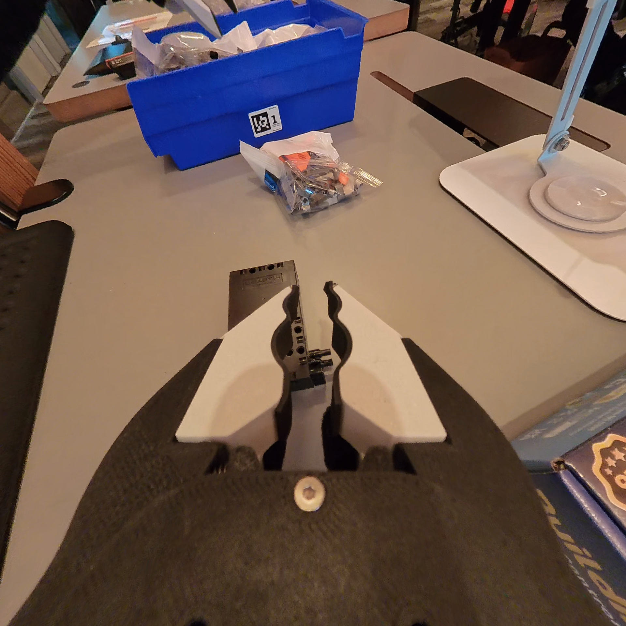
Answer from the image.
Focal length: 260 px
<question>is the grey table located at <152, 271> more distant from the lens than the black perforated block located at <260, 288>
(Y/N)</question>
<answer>Y.</answer>
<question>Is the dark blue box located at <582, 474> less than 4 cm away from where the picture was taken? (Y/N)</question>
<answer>N.</answer>
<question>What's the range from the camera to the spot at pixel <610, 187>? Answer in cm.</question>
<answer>24.5</answer>
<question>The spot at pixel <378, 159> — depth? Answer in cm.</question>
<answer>33.3</answer>
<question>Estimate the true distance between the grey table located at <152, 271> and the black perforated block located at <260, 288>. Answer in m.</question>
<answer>0.140</answer>
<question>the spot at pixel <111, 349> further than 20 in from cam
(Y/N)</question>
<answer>N.</answer>
